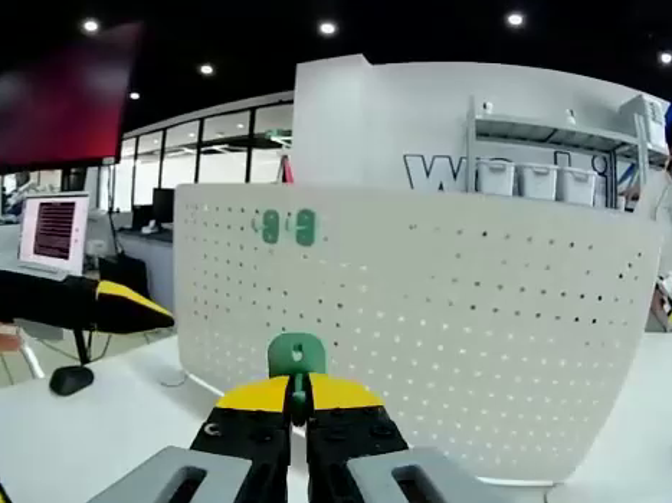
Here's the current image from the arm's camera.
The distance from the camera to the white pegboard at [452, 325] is 31.1 cm.
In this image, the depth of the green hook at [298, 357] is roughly 12.6 cm.
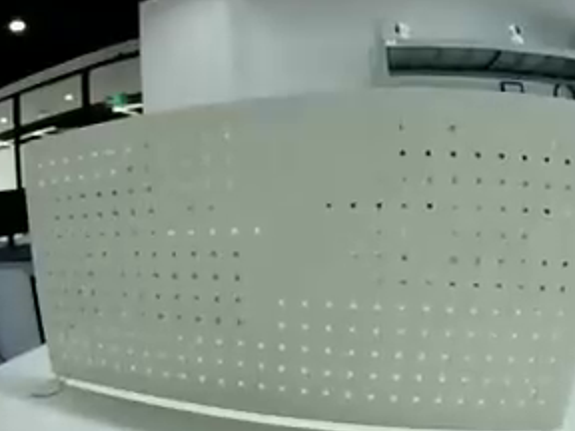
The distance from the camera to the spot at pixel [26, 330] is 189.9 cm.
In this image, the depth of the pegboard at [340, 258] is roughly 43.0 cm.
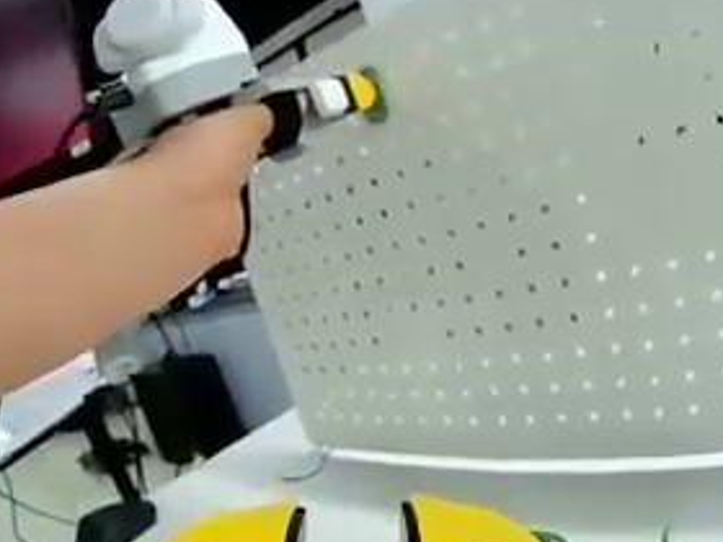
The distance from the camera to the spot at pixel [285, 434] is 65.9 cm.
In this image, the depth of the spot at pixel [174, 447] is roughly 262.0 cm.
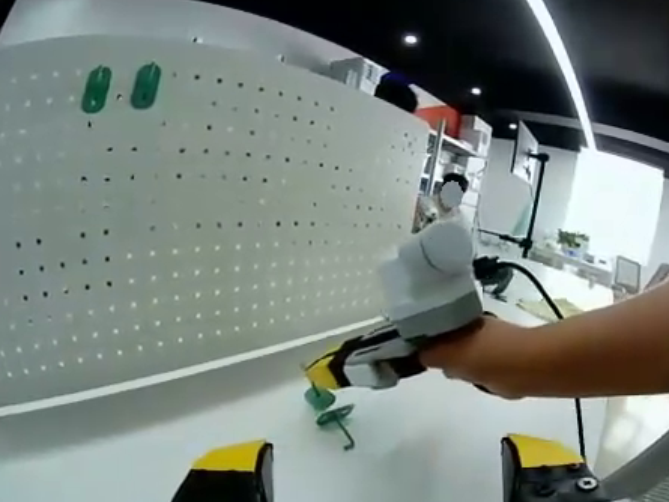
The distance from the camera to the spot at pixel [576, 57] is 217.9 cm.
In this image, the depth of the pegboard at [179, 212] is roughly 30.2 cm.
